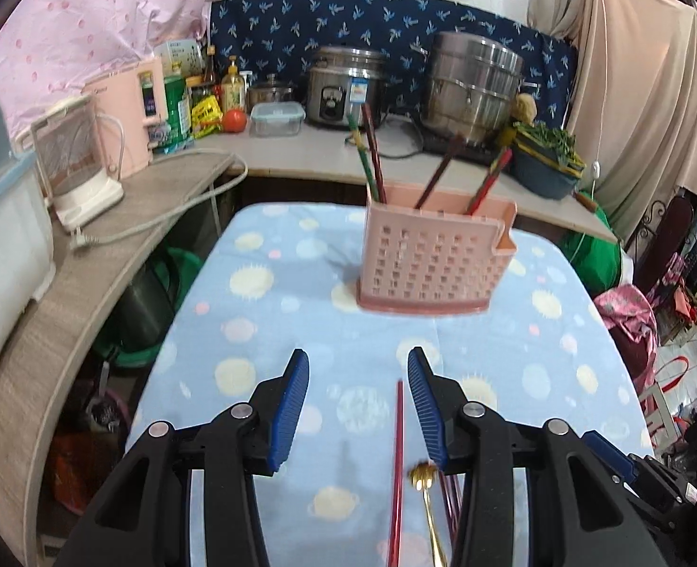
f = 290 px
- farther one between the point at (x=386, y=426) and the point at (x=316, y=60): the point at (x=316, y=60)
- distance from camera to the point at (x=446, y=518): 7.5 inches
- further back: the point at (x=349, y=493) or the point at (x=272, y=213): the point at (x=272, y=213)
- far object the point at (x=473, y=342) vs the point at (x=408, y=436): the point at (x=473, y=342)
